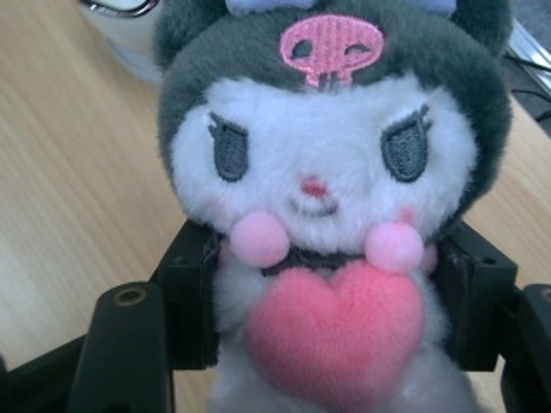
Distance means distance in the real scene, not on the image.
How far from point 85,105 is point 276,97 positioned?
0.322 m

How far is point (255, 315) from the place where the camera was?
0.243 ft

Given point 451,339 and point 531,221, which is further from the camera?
point 531,221

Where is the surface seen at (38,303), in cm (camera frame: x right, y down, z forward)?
(-18.9, 7.8, 30.2)

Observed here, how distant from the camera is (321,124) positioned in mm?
72

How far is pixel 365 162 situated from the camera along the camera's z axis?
0.234ft

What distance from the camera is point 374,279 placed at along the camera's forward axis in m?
0.072

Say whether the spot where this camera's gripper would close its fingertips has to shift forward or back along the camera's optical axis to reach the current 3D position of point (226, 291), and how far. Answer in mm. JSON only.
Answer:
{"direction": "back", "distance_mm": 32}

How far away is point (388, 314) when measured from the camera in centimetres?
6.8

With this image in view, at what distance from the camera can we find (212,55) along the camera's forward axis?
0.074 m

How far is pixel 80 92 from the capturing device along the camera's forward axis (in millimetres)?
340

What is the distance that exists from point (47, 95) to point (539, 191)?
0.456m

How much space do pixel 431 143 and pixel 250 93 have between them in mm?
36

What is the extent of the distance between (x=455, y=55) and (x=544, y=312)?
0.048 metres

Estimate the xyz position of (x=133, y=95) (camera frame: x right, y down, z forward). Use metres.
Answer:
(-0.128, -0.100, 0.340)

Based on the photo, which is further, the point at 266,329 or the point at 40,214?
the point at 40,214

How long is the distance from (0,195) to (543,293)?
0.378m

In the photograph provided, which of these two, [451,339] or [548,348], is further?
[451,339]

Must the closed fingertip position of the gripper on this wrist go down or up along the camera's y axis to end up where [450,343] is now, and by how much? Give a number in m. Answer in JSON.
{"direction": "down", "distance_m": 0.022}

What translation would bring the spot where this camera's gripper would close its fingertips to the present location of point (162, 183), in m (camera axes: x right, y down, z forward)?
(-0.109, -0.026, 0.213)

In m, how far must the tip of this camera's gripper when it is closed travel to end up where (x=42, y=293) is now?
0.284

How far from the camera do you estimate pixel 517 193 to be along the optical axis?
13.18 inches

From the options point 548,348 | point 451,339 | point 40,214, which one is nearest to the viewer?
point 548,348

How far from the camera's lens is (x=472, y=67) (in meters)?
0.068

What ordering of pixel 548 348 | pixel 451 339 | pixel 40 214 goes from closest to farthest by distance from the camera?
pixel 548 348 < pixel 451 339 < pixel 40 214

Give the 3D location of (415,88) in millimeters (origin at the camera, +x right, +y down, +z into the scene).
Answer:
(26, -22, 70)

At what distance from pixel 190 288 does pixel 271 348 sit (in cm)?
1.9
